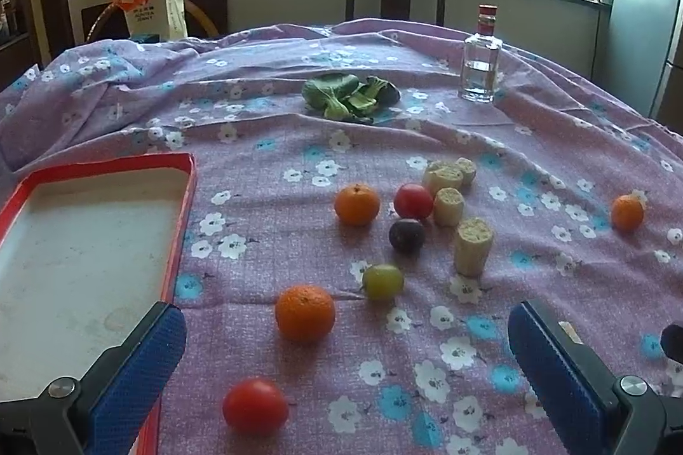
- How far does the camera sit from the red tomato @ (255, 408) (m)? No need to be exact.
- 0.17 m.
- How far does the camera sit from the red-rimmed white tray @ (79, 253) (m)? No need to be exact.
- 0.28 m.
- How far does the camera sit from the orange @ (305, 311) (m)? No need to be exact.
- 0.22 m.
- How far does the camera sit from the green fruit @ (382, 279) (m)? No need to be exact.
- 0.25 m.
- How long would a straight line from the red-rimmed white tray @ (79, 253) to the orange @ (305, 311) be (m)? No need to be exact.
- 0.21 m.
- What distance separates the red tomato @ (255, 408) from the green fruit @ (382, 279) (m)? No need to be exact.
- 0.12 m.
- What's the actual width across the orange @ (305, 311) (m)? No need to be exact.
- 0.04 m.
